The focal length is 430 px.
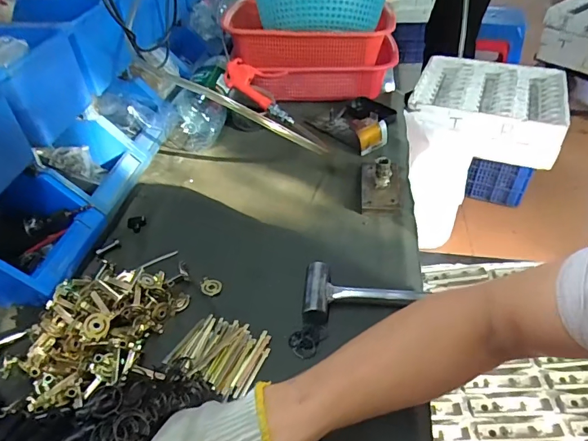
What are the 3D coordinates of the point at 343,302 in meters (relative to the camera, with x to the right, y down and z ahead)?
(0.061, 0.101, 0.525)

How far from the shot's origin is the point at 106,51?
68.9 cm

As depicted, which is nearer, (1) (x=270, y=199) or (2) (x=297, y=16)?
(1) (x=270, y=199)

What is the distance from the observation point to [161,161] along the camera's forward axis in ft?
2.671

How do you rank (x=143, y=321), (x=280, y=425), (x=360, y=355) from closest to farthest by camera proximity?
(x=280, y=425) → (x=360, y=355) → (x=143, y=321)

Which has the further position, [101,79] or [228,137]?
[228,137]

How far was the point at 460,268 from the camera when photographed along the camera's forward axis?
108.2 centimetres

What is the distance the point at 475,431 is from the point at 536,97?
1.455 metres

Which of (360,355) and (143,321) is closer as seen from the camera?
(360,355)

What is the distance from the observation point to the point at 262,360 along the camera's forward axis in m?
0.484

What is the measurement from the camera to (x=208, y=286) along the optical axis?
1.868 ft

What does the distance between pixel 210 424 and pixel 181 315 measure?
0.232 meters

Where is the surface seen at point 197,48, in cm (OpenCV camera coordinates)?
(-23.8, -42.6, 105.9)

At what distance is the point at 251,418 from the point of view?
32.1cm

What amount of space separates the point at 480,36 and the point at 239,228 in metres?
1.934

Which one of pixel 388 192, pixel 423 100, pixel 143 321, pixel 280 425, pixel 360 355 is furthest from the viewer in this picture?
pixel 423 100

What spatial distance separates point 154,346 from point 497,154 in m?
1.491

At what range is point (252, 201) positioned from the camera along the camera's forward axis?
70.7 cm

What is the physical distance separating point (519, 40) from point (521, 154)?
39.33 inches

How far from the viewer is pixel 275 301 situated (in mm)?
547

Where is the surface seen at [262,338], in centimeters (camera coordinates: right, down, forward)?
(-3.7, 13.9, 50.3)

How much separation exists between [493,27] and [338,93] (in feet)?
5.313

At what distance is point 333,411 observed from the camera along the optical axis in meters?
0.331
